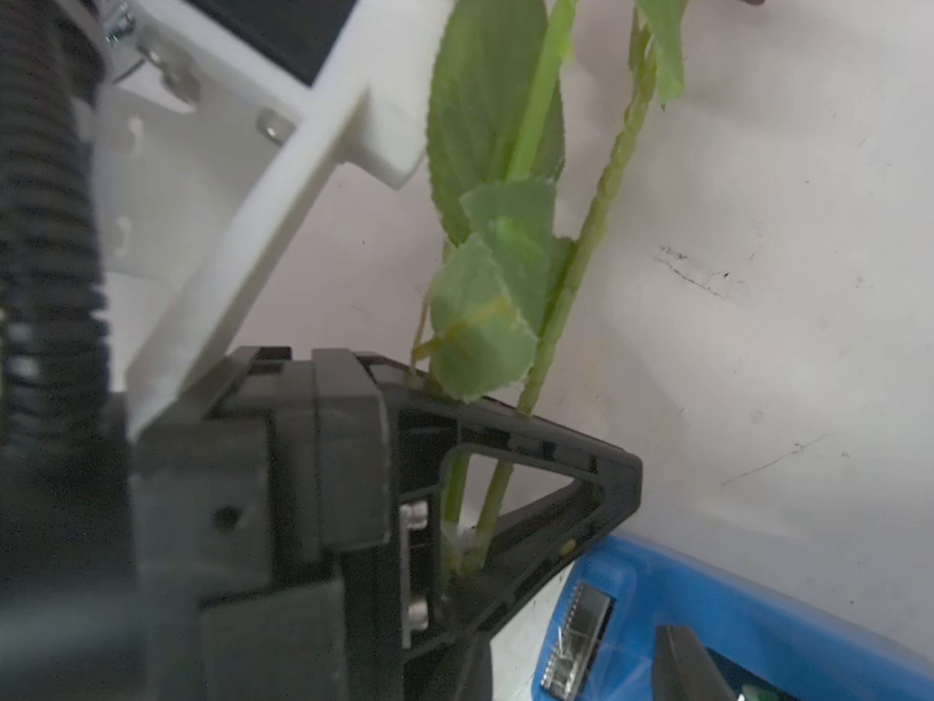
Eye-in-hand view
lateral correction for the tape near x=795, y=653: right
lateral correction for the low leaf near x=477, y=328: left
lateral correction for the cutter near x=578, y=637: right
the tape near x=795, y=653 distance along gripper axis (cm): 1.7
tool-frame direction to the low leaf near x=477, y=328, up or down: up
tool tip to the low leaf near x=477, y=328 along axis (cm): 2.7
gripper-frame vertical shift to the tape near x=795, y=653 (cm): 2.3 down
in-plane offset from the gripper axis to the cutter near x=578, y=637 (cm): 1.2 to the right; 3.5 down
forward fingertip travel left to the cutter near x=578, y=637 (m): 0.030
